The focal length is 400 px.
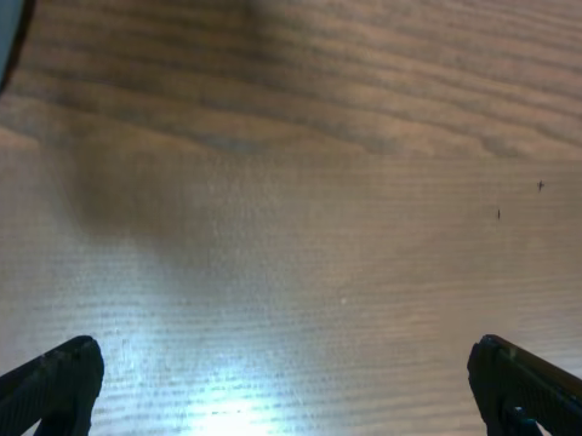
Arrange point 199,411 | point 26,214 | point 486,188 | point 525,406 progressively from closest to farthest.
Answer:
1. point 525,406
2. point 26,214
3. point 199,411
4. point 486,188

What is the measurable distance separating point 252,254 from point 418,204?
10.3cm

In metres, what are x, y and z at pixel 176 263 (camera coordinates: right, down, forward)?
(-0.057, 0.022, 0.194)

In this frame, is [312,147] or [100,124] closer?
[100,124]

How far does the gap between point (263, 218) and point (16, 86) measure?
12.6cm

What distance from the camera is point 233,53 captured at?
19.6 centimetres

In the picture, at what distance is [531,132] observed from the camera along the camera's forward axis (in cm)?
25.4

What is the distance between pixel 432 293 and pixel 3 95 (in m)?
0.24

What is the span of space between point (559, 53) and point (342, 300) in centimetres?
21.6

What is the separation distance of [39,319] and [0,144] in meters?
0.08

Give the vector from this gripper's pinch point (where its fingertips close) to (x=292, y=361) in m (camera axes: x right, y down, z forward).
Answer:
(0.003, 0.045, 0.120)

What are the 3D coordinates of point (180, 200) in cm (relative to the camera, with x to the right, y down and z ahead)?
(-5.4, -0.9, 19.3)

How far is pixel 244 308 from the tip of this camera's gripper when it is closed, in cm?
11.4

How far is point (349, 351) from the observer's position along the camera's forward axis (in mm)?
225

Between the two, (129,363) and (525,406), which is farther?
(129,363)

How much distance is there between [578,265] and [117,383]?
30.1 centimetres

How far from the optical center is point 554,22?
254 mm

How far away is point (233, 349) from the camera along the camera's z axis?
0.20 meters

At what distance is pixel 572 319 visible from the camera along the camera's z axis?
275mm

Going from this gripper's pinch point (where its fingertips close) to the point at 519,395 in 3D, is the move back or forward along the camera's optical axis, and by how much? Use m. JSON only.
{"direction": "back", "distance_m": 0.017}

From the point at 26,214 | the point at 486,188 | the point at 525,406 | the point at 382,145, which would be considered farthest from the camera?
the point at 486,188

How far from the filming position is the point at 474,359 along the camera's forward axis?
0.314 feet

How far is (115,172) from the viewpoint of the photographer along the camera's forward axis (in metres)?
0.18

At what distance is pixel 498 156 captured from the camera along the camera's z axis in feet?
0.81

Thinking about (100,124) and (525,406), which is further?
(100,124)

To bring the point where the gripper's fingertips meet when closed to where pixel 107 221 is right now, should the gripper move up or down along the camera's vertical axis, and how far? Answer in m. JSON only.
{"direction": "up", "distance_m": 0.032}

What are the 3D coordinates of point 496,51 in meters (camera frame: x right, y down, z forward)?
(0.127, -0.103, 0.243)
